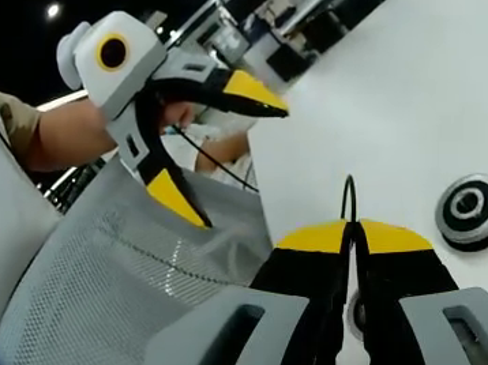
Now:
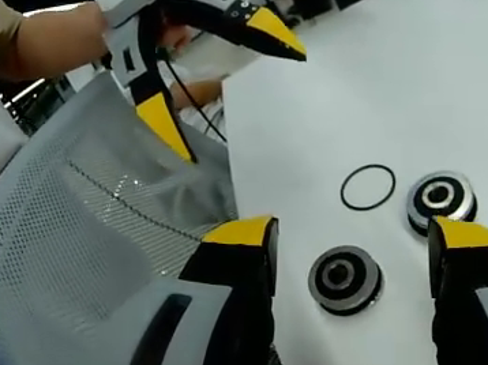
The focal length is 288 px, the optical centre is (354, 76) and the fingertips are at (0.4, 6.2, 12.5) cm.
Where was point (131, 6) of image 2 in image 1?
[122, 96]
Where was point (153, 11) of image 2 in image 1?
[147, 95]
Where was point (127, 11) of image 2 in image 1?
[120, 102]
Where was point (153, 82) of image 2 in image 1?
[158, 161]
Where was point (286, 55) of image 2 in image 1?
[268, 114]
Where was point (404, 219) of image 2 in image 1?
[438, 237]
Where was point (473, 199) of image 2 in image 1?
out of view
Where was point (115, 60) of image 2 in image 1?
[121, 148]
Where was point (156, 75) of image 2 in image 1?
[161, 153]
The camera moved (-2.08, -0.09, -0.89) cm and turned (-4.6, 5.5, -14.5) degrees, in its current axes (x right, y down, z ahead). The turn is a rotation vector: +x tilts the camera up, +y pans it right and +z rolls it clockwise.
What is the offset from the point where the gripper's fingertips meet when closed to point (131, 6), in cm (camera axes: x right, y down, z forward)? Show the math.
Same point in image 1: (122, 96)
Lens distortion: too large to triangulate
Depth by eye ≈ 16.0 cm
Right of the camera ≈ -16.3 cm
Down from the camera ≈ -5.2 cm
From the fingertips = (right, down, depth) − fingertips = (-16.3, -5.2, 16.0) − (0.4, 6.2, 12.5) = (-16.7, -11.4, 3.5) cm
Between the fingers? no
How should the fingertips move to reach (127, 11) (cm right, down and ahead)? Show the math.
Same point in image 1: (120, 102)
Lens distortion: too large to triangulate
Depth by eye ≈ 16.0 cm
Right of the camera ≈ -16.7 cm
Down from the camera ≈ -4.8 cm
From the fingertips = (right, down, depth) − fingertips = (-16.7, -4.8, 16.0) − (0.4, 6.2, 12.5) = (-17.1, -11.0, 3.5) cm
Between the fingers? no
